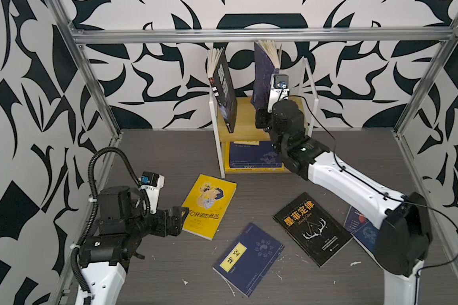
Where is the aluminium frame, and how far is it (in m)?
(83, 36), 0.951 m
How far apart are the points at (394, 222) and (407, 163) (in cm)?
81.5
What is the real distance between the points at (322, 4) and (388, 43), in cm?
28.2
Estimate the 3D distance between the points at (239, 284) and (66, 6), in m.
0.968
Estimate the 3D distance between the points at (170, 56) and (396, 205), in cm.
85.0
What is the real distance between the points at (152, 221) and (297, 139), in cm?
37.2
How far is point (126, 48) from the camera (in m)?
1.013
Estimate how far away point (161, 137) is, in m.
1.265
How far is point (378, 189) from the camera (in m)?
0.547
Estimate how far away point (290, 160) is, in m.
0.643
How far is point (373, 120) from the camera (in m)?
1.248
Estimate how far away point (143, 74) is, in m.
1.088
